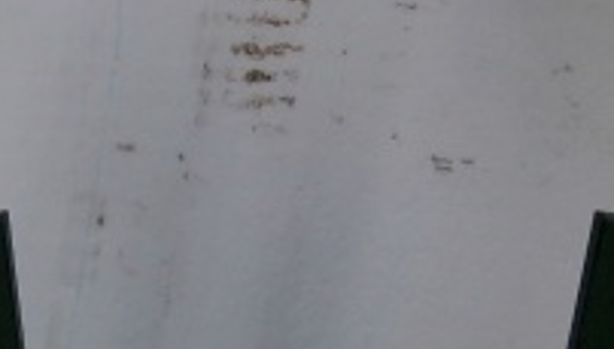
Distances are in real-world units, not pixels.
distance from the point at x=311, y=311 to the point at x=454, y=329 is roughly 5 centimeters
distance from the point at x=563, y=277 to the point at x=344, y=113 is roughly 10 centimeters
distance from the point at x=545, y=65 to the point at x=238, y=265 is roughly 14 centimeters
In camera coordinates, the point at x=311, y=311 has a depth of 25 centimeters.
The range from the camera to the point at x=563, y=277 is 25 centimeters.
